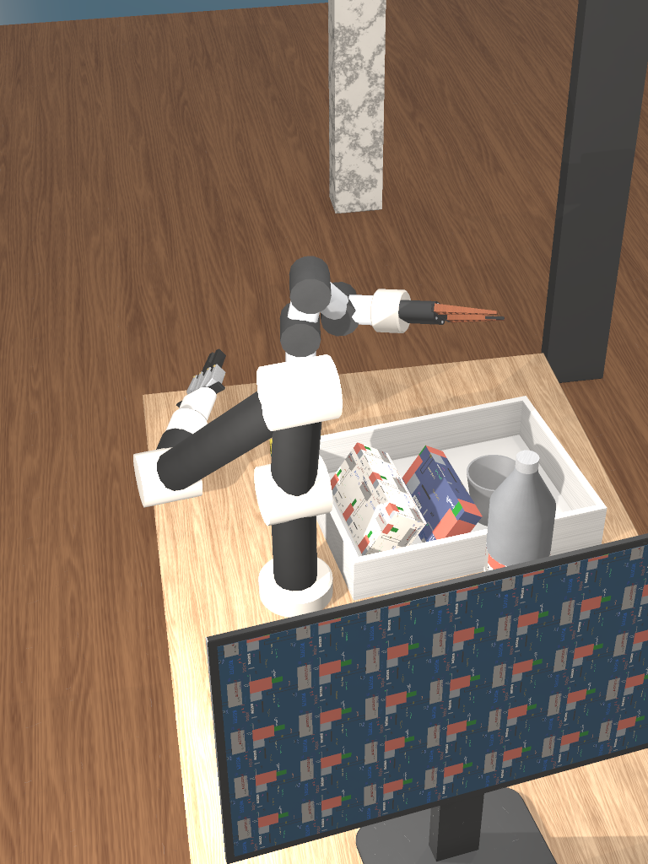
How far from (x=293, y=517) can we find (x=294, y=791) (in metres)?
0.495

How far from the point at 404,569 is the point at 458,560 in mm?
85

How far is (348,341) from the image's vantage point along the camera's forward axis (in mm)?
3979

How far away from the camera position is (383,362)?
389.1 cm

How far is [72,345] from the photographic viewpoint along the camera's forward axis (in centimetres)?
397.5

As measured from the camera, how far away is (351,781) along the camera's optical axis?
147.1 centimetres

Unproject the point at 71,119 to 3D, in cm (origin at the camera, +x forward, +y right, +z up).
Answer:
(520.2, -96.7, 119.6)

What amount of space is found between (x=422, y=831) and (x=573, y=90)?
2142 millimetres

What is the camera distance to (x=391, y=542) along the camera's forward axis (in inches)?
79.29

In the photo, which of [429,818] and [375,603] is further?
[429,818]

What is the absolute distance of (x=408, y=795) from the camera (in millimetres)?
1518

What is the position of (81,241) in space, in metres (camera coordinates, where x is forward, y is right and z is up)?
(4.457, -0.795, 0.624)

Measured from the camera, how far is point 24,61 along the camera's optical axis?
565.5 cm

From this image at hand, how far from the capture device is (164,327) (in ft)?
13.270

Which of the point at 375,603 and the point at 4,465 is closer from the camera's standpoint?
the point at 375,603

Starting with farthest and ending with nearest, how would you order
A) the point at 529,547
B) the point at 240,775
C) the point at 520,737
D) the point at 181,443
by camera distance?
the point at 181,443, the point at 529,547, the point at 520,737, the point at 240,775

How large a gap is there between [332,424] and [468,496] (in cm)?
36.4
